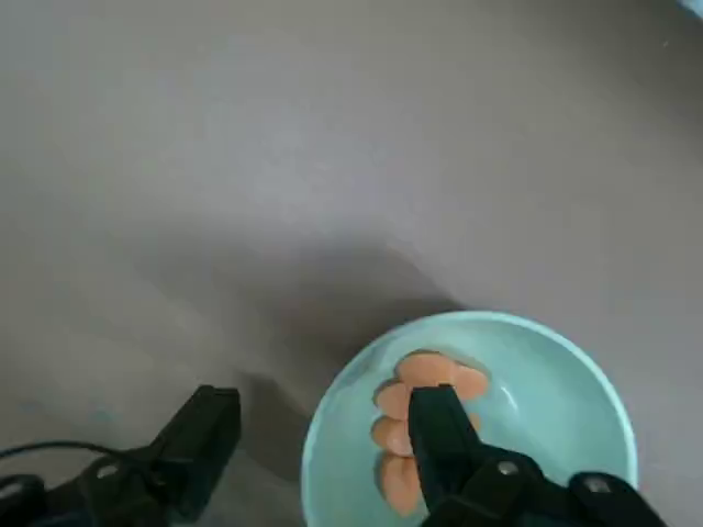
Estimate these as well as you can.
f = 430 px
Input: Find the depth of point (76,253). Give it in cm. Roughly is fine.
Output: The depth is 20 cm.
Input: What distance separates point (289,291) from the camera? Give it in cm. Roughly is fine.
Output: That's 20 cm.
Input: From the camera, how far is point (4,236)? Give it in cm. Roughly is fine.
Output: Close to 20 cm.
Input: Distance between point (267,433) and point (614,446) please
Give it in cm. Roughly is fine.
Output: The distance is about 15 cm.
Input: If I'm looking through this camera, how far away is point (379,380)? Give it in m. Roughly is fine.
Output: Estimated at 0.20 m.
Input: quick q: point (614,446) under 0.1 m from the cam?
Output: no
